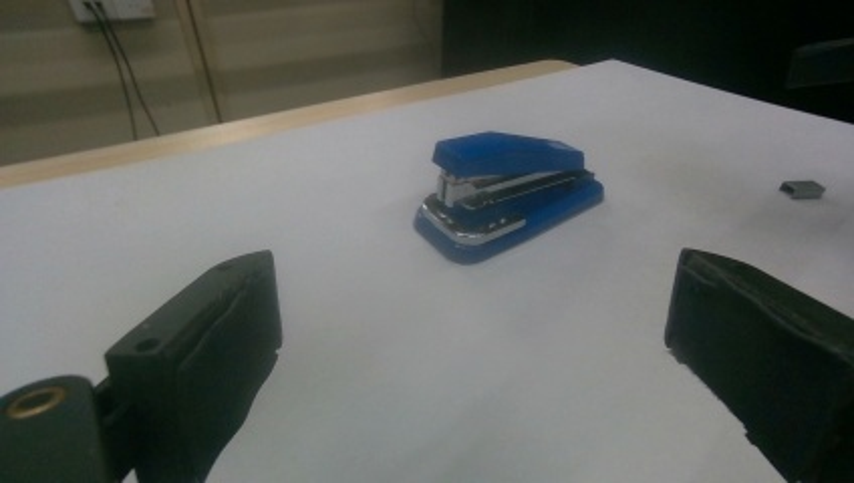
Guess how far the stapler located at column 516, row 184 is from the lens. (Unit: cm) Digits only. 27.3
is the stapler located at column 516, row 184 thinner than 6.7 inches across yes
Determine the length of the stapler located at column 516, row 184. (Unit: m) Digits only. 0.110
